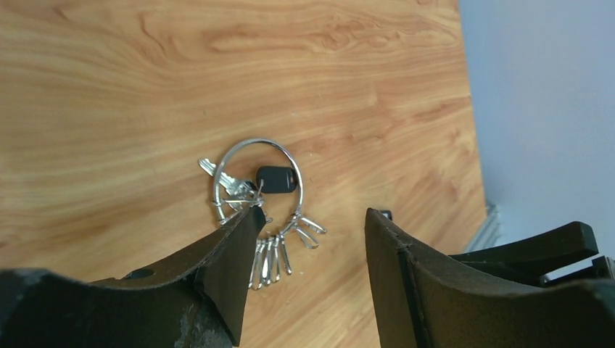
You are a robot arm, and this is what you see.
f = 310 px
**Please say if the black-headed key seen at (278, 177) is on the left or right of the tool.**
Left

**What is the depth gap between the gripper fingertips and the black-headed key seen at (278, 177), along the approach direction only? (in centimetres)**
About 8.0 centimetres

